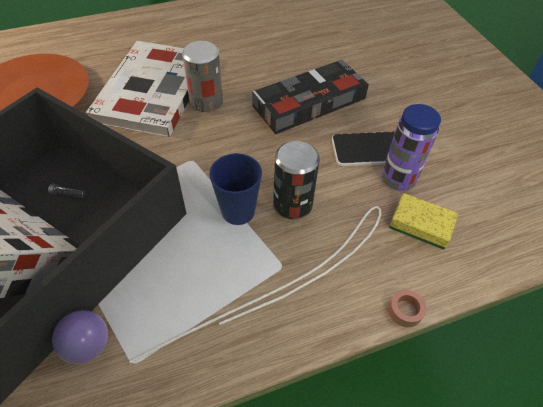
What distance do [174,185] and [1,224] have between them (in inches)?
9.09

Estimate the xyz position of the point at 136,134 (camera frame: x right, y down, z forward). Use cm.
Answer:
(-25.3, -13.0, 86.1)

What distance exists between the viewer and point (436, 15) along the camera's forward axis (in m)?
1.126

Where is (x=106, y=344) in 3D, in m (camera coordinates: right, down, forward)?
(-0.224, 0.192, 0.621)

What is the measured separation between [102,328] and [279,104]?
0.499 m

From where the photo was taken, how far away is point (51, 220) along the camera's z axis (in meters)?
0.737

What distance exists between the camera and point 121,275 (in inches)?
26.48

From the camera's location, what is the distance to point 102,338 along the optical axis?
583mm

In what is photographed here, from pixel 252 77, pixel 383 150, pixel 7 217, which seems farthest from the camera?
pixel 252 77

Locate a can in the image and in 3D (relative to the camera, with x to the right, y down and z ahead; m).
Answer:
[295,179], at (0.035, -0.035, 0.664)

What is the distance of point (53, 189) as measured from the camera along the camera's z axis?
757 millimetres

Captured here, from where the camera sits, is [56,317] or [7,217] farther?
[7,217]

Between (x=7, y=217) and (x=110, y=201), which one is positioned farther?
(x=110, y=201)

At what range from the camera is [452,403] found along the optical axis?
1153 mm

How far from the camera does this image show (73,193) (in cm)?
75.4

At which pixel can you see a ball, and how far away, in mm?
(79, 337), 562 mm

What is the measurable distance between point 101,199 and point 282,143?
1.095 feet

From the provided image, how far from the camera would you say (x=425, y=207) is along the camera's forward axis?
0.736 m

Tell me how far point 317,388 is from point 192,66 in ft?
2.756
